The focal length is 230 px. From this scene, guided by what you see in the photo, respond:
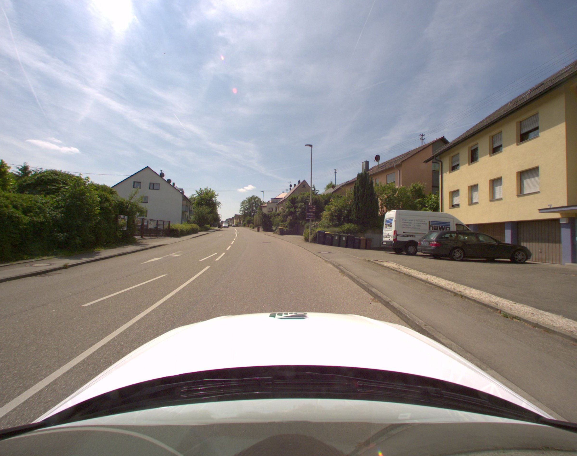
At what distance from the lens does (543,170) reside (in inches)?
450

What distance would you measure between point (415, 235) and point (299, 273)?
974 cm

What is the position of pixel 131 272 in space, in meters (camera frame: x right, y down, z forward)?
(-5.57, 1.57, 8.17)

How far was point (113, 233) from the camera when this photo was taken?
15137 millimetres

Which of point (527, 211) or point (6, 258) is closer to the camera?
point (6, 258)

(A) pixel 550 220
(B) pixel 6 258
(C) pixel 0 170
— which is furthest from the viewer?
(C) pixel 0 170

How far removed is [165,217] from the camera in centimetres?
4488

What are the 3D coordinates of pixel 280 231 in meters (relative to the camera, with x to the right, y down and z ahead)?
(-1.20, 0.45, 32.03)

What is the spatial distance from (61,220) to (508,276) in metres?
18.2

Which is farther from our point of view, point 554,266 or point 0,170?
point 0,170

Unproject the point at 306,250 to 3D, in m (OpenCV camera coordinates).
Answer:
(1.13, 1.40, 14.57)

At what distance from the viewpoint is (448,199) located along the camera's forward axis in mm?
18495

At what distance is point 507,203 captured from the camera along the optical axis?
13.3m

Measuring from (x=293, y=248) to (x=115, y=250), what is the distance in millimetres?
11023

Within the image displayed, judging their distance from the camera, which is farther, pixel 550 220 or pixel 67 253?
pixel 550 220

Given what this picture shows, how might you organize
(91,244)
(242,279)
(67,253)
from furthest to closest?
1. (91,244)
2. (67,253)
3. (242,279)

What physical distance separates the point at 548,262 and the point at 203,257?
17.1 metres

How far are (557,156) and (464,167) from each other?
6.05 m

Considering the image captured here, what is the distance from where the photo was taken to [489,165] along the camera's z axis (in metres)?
14.6

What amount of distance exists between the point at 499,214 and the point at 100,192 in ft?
81.2

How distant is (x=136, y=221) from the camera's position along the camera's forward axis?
62.6 ft

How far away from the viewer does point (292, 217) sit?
112 ft

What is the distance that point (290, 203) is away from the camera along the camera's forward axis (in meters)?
34.3
